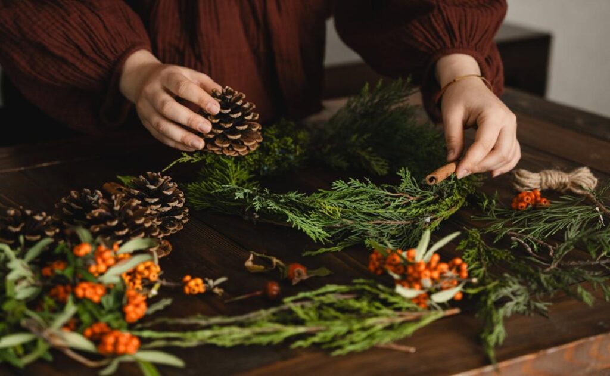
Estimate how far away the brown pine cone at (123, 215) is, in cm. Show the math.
Opposite edges: (85, 217), (156, 217)
Physical size ≈ 8.3 cm
Size in the image = 156 - 85 = 71 px
Focal length ≈ 670 px
Distance = focal length × physical size / size in the image = 670 × 8.3 / 71 = 78.3 cm
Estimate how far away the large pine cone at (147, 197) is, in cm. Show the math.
Opposite edges: (117, 176), (180, 230)
Physical size ≈ 10.9 cm
Size in the image = √((180 - 117)² + (230 - 176)²) = 83 px
Distance = focal length × physical size / size in the image = 670 × 10.9 / 83 = 88.0 cm
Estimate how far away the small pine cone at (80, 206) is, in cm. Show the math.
Opposite edges: (55, 206), (100, 205)
Physical size ≈ 5.5 cm
Size in the image = √((100 - 55)² + (206 - 205)²) = 45 px
Distance = focal length × physical size / size in the image = 670 × 5.5 / 45 = 81.9 cm
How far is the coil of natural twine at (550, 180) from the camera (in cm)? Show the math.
Opposite edges: (513, 180), (598, 180)
Physical size ≈ 13.0 cm
Size in the image = 598 - 513 = 85 px
Distance = focal length × physical size / size in the image = 670 × 13.0 / 85 = 102.5 cm
